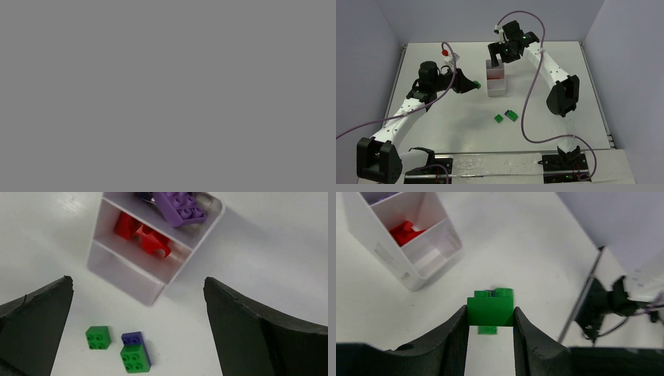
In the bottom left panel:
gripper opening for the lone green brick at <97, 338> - 3.7 centimetres
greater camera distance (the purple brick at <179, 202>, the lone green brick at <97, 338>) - the lone green brick
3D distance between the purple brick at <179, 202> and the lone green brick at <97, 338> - 25.2 centimetres
